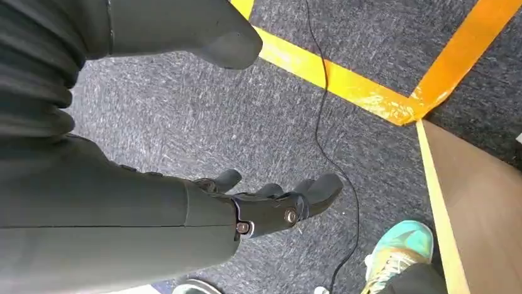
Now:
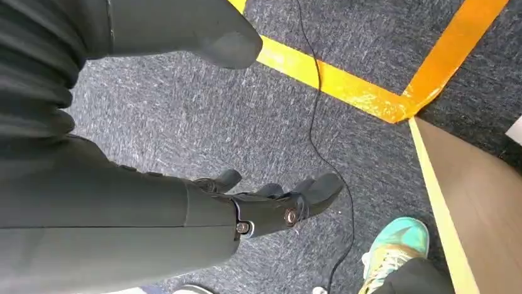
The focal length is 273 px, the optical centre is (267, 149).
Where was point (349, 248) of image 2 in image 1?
[352, 250]
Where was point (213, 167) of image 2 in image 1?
[218, 164]
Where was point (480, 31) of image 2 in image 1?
[494, 32]
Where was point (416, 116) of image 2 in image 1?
[423, 118]
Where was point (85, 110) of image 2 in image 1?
[95, 104]
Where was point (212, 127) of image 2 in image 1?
[218, 124]
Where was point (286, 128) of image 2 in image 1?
[292, 127]
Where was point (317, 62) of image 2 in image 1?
[325, 61]
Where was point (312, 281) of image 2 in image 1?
[315, 281]
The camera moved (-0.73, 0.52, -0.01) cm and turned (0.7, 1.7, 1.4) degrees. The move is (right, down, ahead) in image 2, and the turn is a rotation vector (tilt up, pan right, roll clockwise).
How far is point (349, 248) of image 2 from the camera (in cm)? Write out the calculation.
Same point in image 1: (352, 250)
Lens distortion: small
With the camera's turn undone = (352, 250) rotated by (-0.7, -1.7, -1.4) degrees = (346, 251)
Shift in x = 346 - 349 = -3 px, too small to triangulate
Estimated depth: about 75.4 cm
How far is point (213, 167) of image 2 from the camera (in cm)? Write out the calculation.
Same point in image 1: (218, 164)
Lens distortion: small
With the camera's turn undone = (218, 164) rotated by (-0.7, -1.7, -1.4) degrees = (210, 169)
Shift in x = 210 - 213 = -3 px, too small to triangulate
Estimated depth: about 85.2 cm
